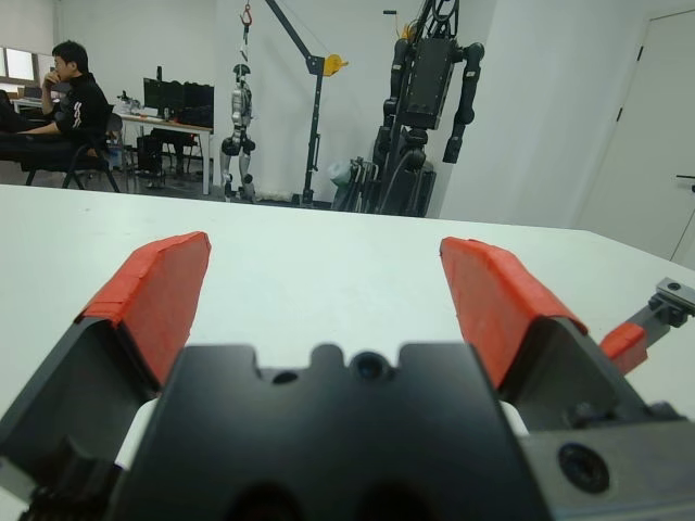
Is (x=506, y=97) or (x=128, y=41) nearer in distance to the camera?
(x=506, y=97)

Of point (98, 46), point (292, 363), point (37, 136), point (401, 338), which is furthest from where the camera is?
point (98, 46)

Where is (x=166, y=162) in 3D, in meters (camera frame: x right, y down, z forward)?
(-1.939, -1.344, 3.955)

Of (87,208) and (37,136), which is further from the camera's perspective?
(37,136)

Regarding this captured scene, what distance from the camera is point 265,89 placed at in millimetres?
3245

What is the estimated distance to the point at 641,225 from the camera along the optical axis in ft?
7.626

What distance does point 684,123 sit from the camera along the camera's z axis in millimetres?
2077

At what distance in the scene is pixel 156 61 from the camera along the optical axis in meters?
3.607

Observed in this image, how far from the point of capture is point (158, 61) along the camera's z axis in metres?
3.612

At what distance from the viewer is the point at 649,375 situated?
0.268 metres

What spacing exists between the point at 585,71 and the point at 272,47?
2.683m

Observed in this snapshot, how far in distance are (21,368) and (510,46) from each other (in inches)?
128.01

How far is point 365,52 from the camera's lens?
322.2 centimetres

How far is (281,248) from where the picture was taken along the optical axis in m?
0.418

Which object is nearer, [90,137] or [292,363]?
[292,363]

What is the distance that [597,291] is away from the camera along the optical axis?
0.445m

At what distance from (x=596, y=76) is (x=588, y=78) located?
0.071 meters

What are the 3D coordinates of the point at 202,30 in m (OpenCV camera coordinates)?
(-1.354, -2.642, 3.532)

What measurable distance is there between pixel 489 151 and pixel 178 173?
11.075 ft

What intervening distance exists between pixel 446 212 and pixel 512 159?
0.655 meters

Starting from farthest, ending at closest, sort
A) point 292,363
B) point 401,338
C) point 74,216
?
point 74,216 → point 401,338 → point 292,363

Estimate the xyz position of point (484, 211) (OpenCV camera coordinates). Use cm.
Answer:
(137.7, -54.0, 284.3)

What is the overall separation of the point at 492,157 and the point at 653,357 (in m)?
2.823
